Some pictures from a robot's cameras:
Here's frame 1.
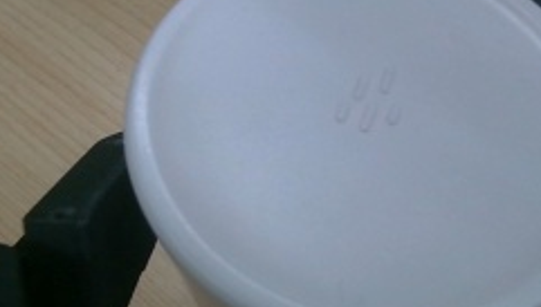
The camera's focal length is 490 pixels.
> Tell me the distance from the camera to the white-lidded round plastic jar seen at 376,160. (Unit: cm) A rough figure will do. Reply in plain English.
Depth: 7 cm.
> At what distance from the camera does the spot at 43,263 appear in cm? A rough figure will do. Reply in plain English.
7 cm.
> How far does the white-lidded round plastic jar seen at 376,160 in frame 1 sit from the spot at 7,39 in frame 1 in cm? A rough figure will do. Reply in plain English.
Approximately 22 cm.
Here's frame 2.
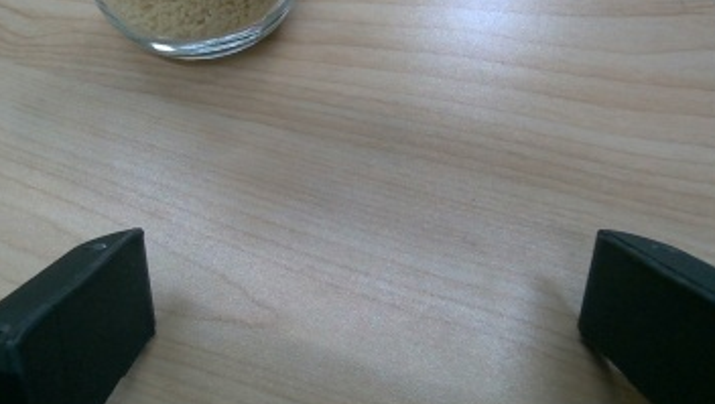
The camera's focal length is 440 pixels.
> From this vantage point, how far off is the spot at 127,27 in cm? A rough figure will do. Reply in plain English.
I'd estimate 11 cm.
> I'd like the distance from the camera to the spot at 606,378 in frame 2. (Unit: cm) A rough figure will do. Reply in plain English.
Somewhere near 9 cm.
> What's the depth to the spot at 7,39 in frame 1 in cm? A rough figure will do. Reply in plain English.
Close to 23 cm.
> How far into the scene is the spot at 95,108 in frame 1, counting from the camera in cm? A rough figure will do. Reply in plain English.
Roughly 21 cm.
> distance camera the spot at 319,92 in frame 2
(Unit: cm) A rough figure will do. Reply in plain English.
About 13 cm from the camera.
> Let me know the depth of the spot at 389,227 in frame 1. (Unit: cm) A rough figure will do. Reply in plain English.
The depth is 6 cm.
